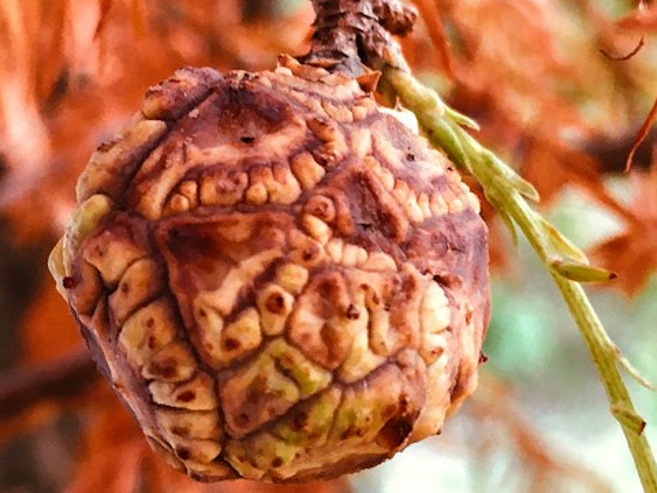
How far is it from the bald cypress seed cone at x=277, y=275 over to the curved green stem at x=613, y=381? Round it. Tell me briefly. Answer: About 2 cm apart.
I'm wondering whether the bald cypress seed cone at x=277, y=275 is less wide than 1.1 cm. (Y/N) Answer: N
